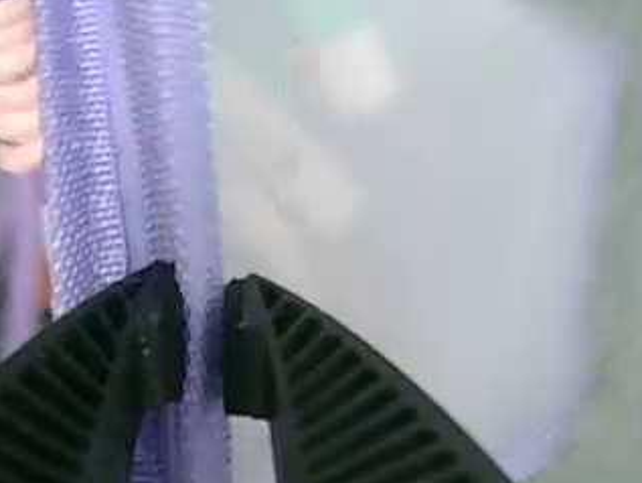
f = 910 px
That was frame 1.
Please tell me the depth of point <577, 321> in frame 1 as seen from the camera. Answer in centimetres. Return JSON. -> {"result_cm": 33.1}
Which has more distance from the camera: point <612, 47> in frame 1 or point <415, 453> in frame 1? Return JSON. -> {"result": "point <612, 47> in frame 1"}
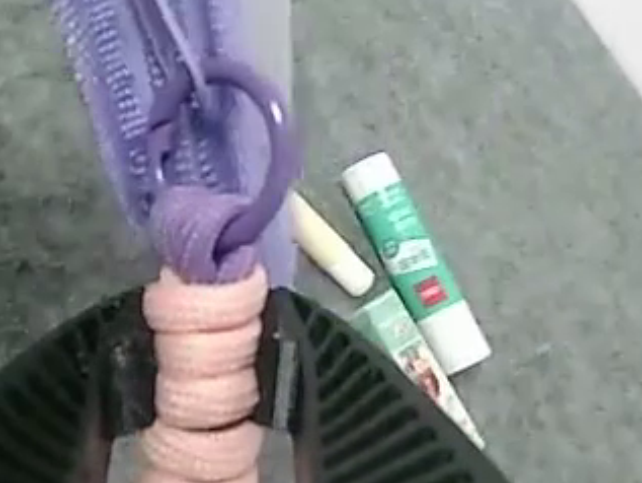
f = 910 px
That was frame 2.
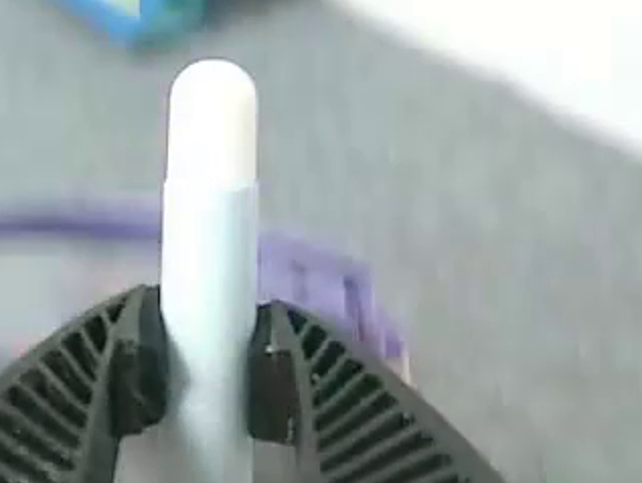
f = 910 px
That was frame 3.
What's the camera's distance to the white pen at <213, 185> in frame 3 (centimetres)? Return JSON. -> {"result_cm": 11.6}
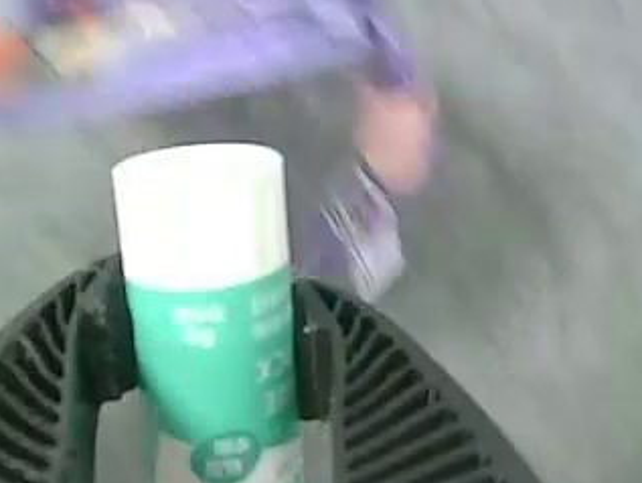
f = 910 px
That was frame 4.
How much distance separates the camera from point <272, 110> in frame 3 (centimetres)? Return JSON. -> {"result_cm": 58.7}
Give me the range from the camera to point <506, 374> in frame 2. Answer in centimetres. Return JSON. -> {"result_cm": 35.6}
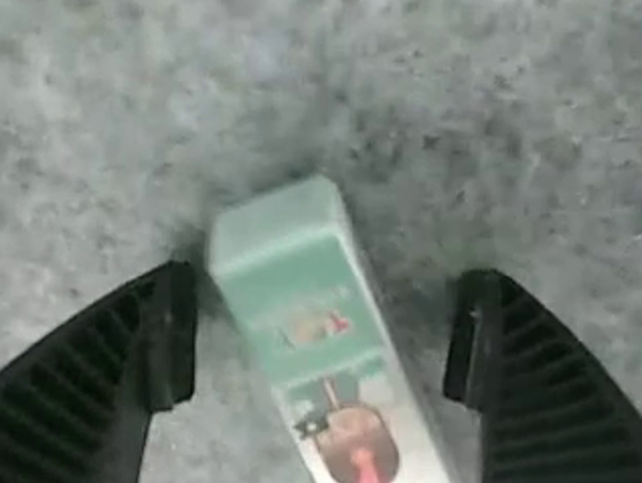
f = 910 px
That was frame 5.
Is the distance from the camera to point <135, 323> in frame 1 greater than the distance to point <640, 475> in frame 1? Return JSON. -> {"result": false}
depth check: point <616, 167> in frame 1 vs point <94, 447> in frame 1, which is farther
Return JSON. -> {"result": "point <616, 167> in frame 1"}
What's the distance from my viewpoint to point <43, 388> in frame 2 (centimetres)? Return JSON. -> {"result_cm": 10.4}
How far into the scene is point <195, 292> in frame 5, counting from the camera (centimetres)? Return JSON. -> {"result_cm": 12.1}
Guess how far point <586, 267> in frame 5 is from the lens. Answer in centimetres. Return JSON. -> {"result_cm": 12.4}
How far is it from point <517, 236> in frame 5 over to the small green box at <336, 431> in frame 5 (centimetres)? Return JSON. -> {"result_cm": 3.4}
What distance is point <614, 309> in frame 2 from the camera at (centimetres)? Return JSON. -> {"result_cm": 40.9}
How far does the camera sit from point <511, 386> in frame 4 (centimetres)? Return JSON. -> {"result_cm": 33.3}
